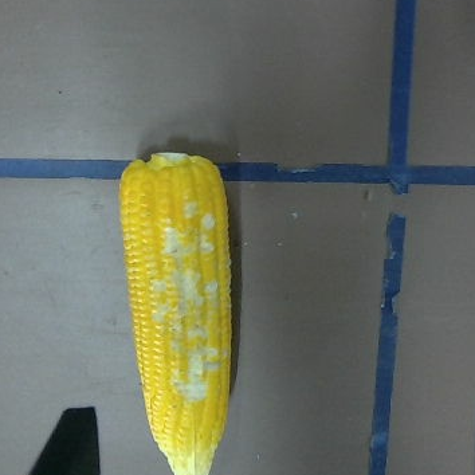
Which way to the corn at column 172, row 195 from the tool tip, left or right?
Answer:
Left.
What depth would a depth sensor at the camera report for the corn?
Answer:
~28.5 cm.
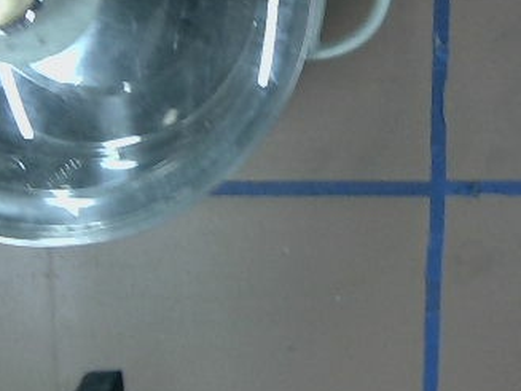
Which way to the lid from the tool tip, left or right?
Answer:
Left.
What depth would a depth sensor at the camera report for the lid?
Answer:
~27.2 cm.
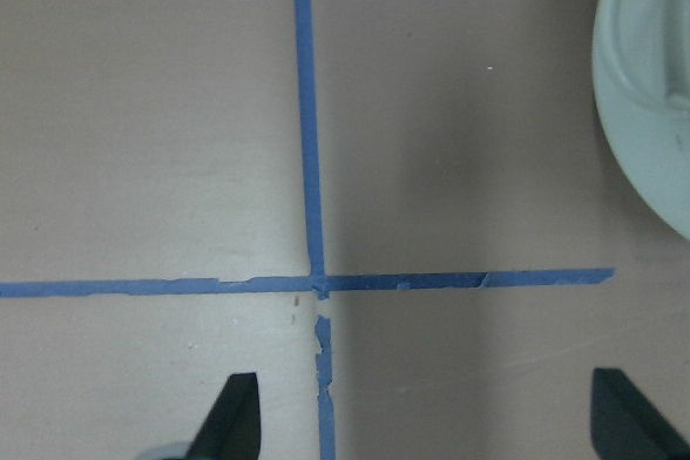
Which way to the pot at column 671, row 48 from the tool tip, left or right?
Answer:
Right.
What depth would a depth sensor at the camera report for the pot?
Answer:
~21.3 cm.
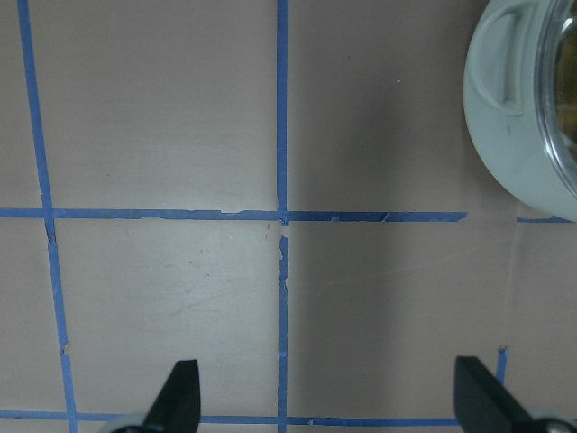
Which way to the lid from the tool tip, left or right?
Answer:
Right.
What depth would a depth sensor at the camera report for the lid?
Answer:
~26.6 cm.
